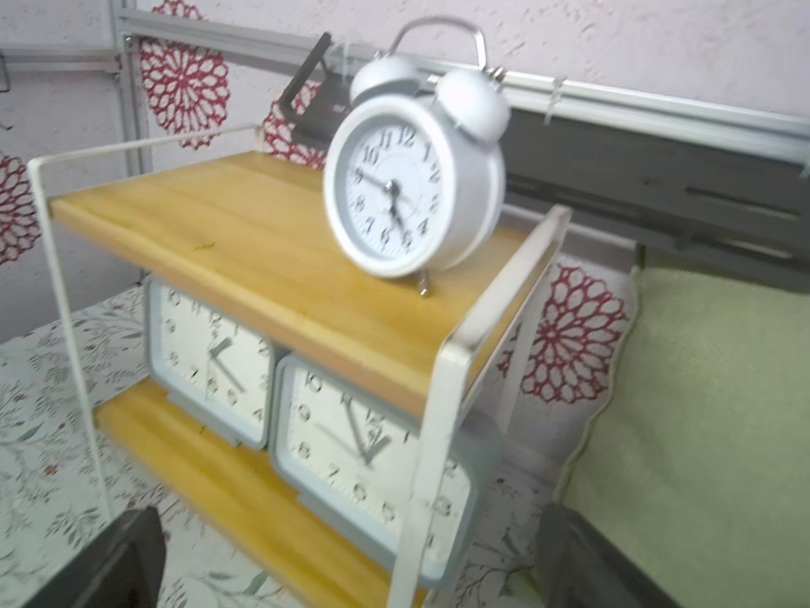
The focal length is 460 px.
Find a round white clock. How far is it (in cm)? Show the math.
Pixel: (415, 161)
Endpoints: (331, 141), (500, 152)
Size in the image = √((500 - 331)² + (152 - 141)²) = 169 px
True size ≈ 8.4 cm
Distance = focal length × true size / size in the image = 460 × 8.4 / 169 = 22.9 cm
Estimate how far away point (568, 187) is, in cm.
35.9
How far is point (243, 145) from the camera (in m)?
0.725
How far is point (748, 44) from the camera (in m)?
0.380
